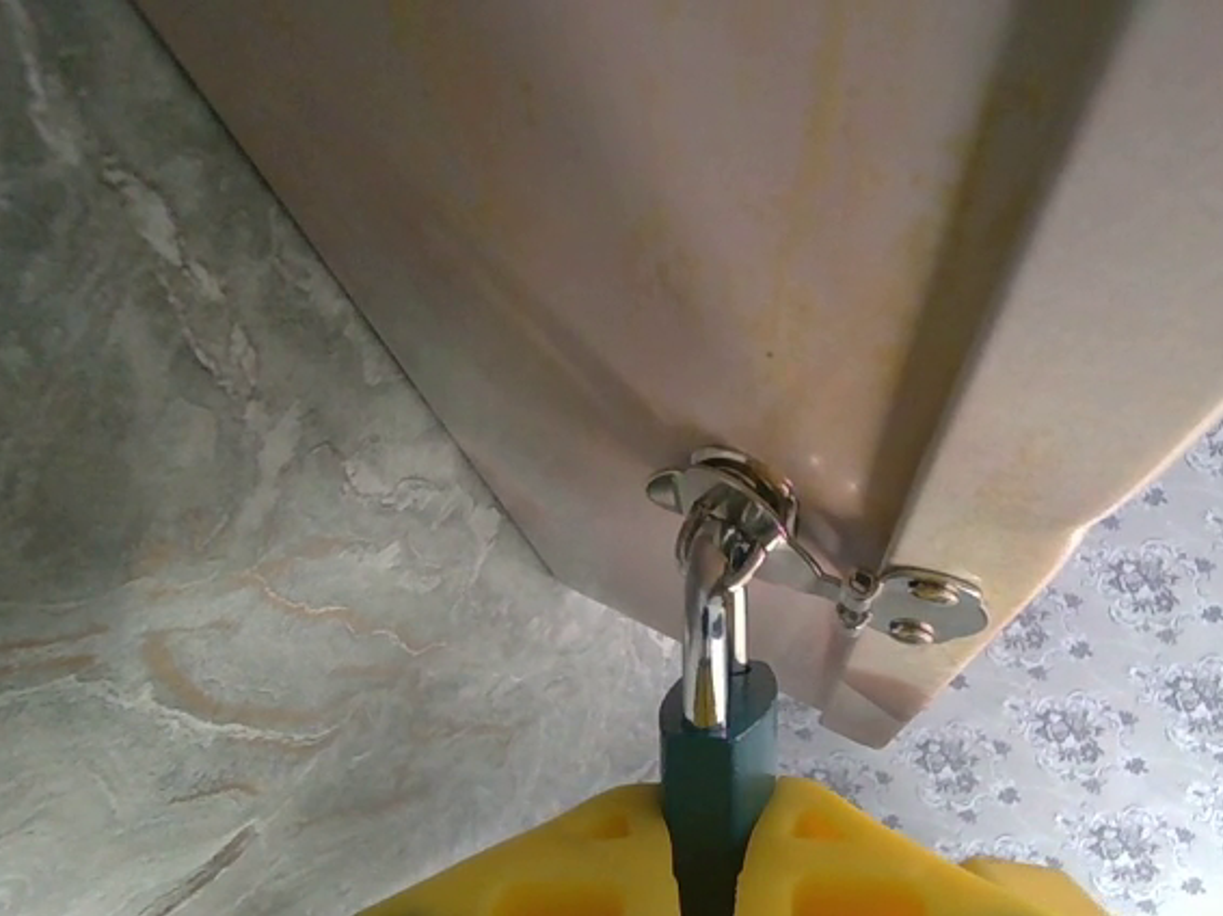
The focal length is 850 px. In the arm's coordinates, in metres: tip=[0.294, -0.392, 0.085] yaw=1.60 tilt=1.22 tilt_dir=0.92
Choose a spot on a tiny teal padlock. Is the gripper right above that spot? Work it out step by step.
Tiny teal padlock: at (714, 744)
Spot straight below the gripper: (228, 597)
Error right in the picture ≈ 0.006 m
Error up in the picture ≈ 0.022 m, ignoring height (the point only appears below the landing spot because of the viewpoint)
Picture right, in the arm's axes = (cos(yaw), sin(yaw)) = (cos(1.60), sin(1.60)) = (-0.029, 1.000)
Picture up, in the arm's axes = (-sin(yaw), cos(yaw)) = (-1.000, -0.029)
Move = error right × picture right + error up × picture up = 0.006 × (-0.029, 1.000) + 0.022 × (-1.000, -0.029) = (-0.022, 0.005) m
New position = tip + move = (0.294, -0.392) + (-0.022, 0.005) = (0.272, -0.387) m
Length of the move = √((-0.022)² + 0.005²) = 0.023 m
Lined up (within 0.02 m)? 0.023 ≥ 0.02, so no
